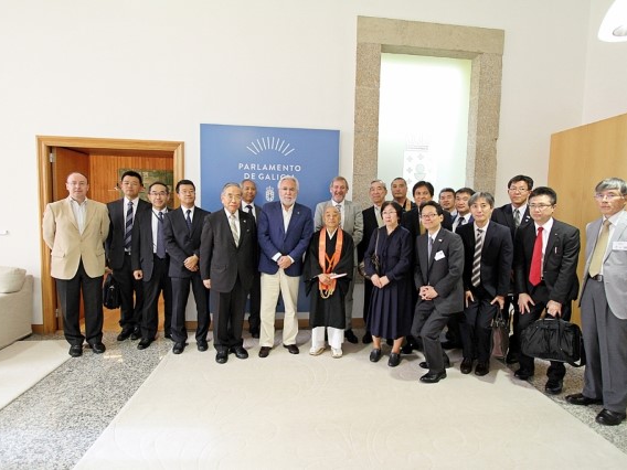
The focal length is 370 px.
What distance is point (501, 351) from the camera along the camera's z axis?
3068 mm

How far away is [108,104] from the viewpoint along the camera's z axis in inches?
160

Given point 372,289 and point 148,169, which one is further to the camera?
point 148,169

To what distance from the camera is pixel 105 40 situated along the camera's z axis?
4.02 metres

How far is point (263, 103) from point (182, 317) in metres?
2.50

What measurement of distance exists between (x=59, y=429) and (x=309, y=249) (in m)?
2.28

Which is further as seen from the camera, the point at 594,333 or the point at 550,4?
the point at 550,4

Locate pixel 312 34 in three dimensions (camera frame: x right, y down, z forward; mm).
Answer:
(-3, -2294, 4187)

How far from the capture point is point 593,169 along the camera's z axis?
382cm

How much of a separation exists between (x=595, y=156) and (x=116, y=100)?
17.1 ft

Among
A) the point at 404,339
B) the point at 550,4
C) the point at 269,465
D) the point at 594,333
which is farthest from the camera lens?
the point at 550,4

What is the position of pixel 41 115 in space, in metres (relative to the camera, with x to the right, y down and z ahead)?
(-2.91, -1.28, 4.02)

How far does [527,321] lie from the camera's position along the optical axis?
3003 millimetres

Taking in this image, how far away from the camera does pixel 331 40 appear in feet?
13.8

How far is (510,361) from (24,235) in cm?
525

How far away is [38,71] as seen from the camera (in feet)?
13.0

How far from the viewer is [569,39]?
4.49 meters

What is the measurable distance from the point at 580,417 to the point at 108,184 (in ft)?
18.5

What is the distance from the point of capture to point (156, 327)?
3.90 metres

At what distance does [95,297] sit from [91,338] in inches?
16.1

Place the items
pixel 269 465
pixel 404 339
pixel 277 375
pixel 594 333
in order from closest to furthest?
1. pixel 269 465
2. pixel 594 333
3. pixel 277 375
4. pixel 404 339

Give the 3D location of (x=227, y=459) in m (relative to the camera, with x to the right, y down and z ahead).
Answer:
(-0.49, 1.29, 2.11)

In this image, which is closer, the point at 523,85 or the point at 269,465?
the point at 269,465
